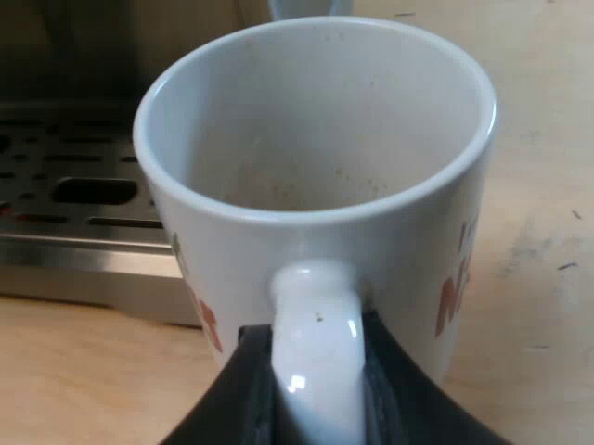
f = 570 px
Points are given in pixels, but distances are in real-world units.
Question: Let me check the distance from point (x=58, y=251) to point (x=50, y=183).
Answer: 57 mm

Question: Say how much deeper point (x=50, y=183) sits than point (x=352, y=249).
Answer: 234 mm

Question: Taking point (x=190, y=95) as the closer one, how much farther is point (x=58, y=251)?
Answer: 162 mm

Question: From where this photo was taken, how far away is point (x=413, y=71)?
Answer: 158 mm

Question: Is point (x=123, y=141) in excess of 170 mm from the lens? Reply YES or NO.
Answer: YES

